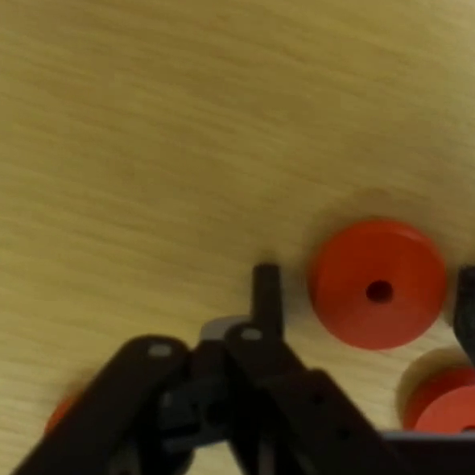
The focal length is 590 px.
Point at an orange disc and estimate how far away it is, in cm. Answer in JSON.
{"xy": [379, 266], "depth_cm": 15.6}
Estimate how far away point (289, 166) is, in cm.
15.5
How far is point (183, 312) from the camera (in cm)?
17.0
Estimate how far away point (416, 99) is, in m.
0.15
